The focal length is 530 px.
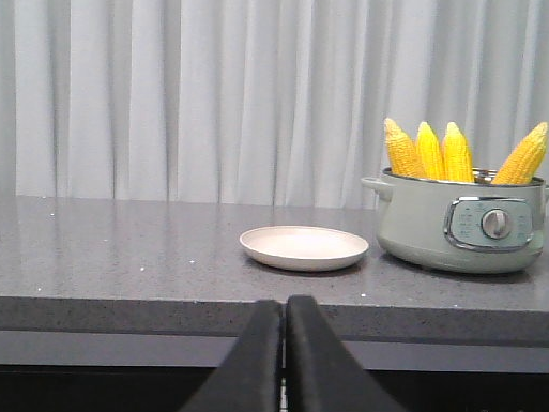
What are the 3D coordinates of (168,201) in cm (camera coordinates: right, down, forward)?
(-24.4, -1.0, 122.7)

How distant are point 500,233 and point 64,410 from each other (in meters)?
0.589

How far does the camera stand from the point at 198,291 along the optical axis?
2.146ft

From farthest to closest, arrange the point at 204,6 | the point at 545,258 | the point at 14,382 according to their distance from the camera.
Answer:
the point at 204,6 → the point at 545,258 → the point at 14,382

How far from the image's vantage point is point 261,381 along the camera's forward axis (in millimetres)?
83

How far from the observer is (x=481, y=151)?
1.248 metres

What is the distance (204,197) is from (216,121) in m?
0.179

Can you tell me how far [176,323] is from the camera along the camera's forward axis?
24.76 inches

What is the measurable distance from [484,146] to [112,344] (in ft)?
3.172

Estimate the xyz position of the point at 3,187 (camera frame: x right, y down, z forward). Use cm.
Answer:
(-63.1, -4.3, 125.7)

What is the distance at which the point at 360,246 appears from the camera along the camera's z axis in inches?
31.76

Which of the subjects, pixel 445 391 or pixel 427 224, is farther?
pixel 427 224

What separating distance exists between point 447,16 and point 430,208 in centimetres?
65.0

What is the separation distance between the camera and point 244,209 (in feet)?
3.864

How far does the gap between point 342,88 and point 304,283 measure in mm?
640

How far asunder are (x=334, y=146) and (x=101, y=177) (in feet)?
1.788

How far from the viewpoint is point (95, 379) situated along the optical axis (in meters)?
0.644

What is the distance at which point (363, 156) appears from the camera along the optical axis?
1.231 m

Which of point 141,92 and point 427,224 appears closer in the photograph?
point 427,224

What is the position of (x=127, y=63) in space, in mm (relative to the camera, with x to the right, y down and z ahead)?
(-330, -321, 1202)

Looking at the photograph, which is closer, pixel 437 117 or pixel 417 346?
pixel 417 346

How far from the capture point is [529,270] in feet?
2.601

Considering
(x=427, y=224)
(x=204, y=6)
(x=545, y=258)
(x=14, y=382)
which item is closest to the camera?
(x=14, y=382)
